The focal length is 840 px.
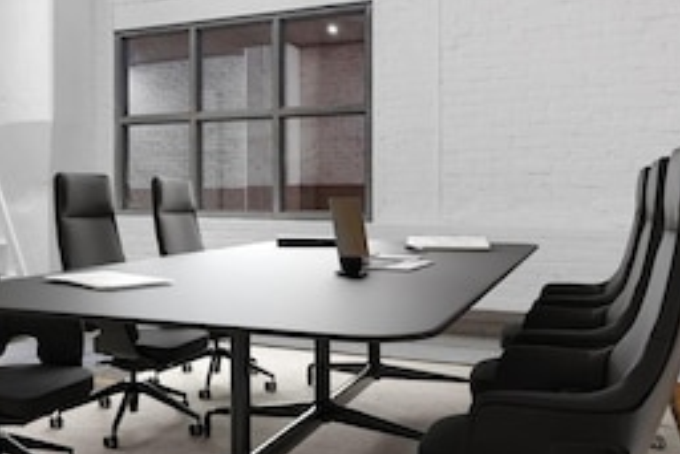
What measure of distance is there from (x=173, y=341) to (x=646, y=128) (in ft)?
11.1

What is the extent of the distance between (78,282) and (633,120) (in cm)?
401

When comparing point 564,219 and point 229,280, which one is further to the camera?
point 564,219

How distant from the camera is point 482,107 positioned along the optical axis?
588 centimetres

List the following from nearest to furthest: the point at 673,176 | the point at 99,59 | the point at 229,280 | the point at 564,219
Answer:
1. the point at 673,176
2. the point at 229,280
3. the point at 564,219
4. the point at 99,59

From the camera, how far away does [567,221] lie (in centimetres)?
572

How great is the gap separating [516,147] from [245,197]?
213 cm

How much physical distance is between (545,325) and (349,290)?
1096 millimetres

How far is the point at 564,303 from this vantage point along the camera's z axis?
11.9 ft

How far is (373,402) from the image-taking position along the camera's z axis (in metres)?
4.41

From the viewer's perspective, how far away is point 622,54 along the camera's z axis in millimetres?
5623

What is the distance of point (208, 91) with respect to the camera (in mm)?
6772

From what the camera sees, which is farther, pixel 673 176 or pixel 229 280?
pixel 229 280

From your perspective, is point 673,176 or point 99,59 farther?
point 99,59

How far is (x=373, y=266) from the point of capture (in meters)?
3.40

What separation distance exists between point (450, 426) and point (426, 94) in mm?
4109

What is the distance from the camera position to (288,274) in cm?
306

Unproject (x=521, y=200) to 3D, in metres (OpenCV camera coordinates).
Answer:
(1.12, -0.16, 5.80)

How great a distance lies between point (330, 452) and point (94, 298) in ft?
5.14

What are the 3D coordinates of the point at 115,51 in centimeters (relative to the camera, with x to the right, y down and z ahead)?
(-187, -145, 679)

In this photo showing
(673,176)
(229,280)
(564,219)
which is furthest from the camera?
(564,219)

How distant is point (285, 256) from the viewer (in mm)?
3986

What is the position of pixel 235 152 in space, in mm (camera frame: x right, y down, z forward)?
(-871, -597, 6780)
